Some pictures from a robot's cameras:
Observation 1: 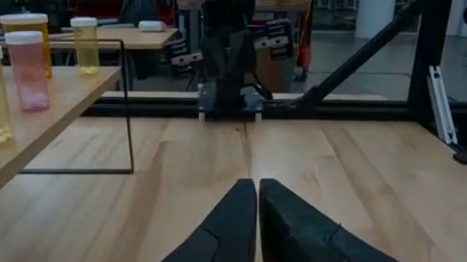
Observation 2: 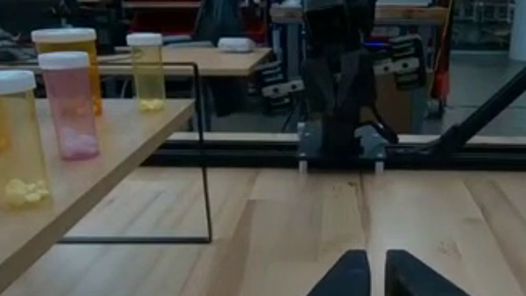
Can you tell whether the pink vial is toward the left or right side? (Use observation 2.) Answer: Left
